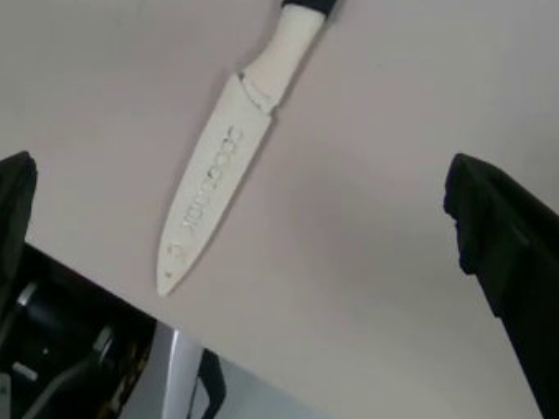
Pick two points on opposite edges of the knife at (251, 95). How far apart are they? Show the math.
True span: about 2.4 cm
Opposite edges: (228, 83), (274, 107)
Span in pixels = sqrt((274 - 228)^2 + (107 - 83)^2) = 52 px
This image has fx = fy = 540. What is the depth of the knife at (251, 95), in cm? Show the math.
Distance from the camera = focal length * true span / span in pixels = 540 * 2.4 / 52 = 24.9 cm
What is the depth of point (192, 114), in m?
0.26
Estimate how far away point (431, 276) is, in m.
0.25
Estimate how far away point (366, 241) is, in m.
0.25
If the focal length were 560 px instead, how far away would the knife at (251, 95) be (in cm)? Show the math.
Distance from the camera = focal length * true span / span in pixels = 560 * 2.4 / 52 = 25.8 cm
